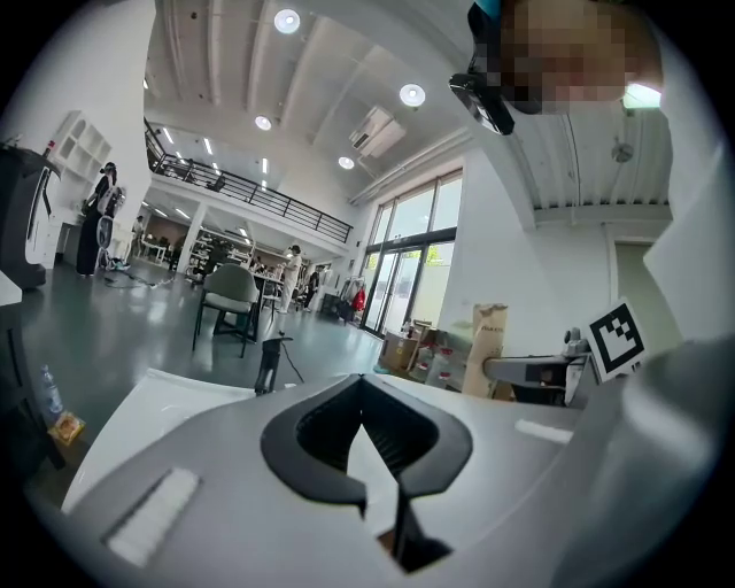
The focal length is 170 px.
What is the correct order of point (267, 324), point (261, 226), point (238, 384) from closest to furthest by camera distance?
point (238, 384)
point (267, 324)
point (261, 226)

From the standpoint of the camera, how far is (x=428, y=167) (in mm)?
3953

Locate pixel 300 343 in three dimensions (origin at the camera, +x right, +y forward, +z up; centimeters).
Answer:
(-85.1, 226.0, -73.2)

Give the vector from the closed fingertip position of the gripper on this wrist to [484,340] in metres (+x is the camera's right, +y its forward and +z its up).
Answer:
(0.153, 0.088, -0.012)

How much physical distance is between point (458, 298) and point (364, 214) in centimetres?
520.8

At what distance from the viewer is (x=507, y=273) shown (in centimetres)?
204.1

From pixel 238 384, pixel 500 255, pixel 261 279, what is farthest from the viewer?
pixel 500 255

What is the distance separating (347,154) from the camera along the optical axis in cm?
542.9

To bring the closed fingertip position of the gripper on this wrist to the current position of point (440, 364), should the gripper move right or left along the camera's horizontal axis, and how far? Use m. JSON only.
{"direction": "right", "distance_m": 0.972}

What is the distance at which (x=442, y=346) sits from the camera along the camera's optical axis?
2.250 meters

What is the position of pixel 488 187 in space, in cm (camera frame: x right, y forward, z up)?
(229.2, 246.7, 187.4)

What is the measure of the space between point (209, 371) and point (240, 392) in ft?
3.340

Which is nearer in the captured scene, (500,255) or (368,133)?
(500,255)

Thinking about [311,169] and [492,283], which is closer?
[492,283]

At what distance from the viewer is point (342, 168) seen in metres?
5.951

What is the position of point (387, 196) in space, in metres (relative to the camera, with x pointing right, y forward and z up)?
(0.880, 5.571, 3.269)

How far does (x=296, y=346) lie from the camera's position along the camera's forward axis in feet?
7.054

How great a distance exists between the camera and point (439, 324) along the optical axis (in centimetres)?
275.5

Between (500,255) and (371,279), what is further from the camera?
(371,279)

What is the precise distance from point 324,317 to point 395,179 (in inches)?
197.34

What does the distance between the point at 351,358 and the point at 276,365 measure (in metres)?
2.110

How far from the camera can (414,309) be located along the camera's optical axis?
3.748m

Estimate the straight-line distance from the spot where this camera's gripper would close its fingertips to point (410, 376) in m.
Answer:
2.538

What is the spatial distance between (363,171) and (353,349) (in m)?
6.304

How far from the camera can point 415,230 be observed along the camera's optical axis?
4.365 metres

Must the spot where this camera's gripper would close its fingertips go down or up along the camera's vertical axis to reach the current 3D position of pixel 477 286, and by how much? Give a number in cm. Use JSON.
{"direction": "up", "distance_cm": 12.0}

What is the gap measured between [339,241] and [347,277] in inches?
58.16
